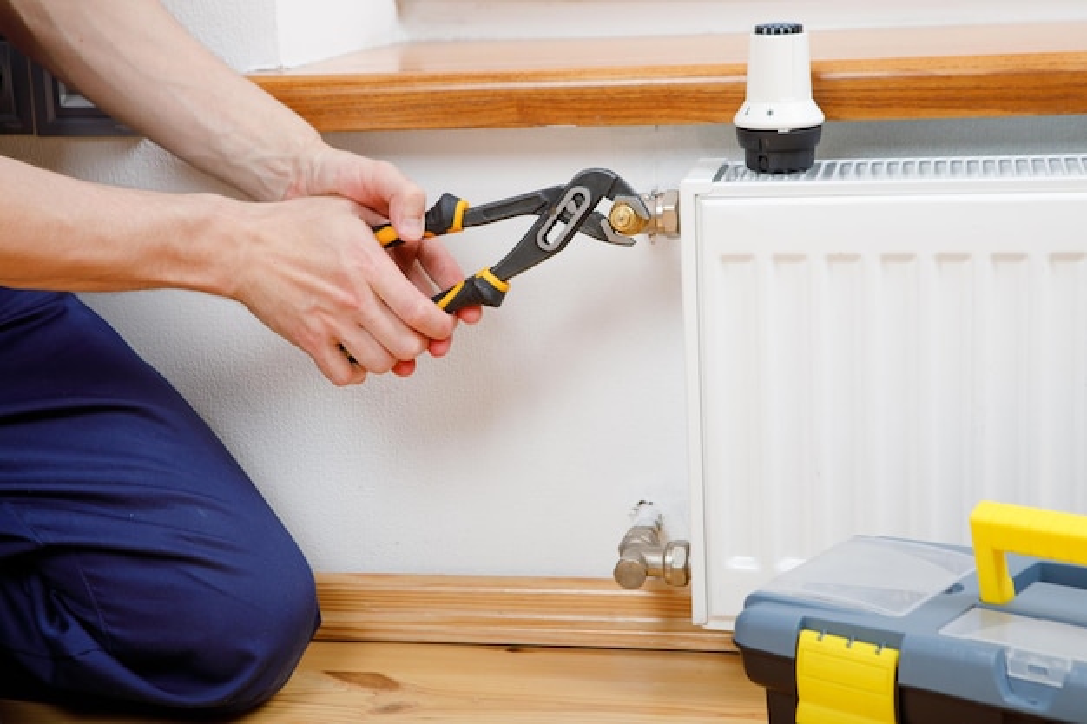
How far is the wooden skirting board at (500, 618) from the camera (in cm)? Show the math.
Opposite edges: (322, 620), (728, 633)
True span ≈ 28.4 cm
Span in pixels = sqrt((728 - 322)^2 + (633 - 620)^2) = 406 px
Focal length ≈ 2590 px
Depth = focal length * true span / span in pixels = 2590 * 28.4 / 406 = 181.2 cm
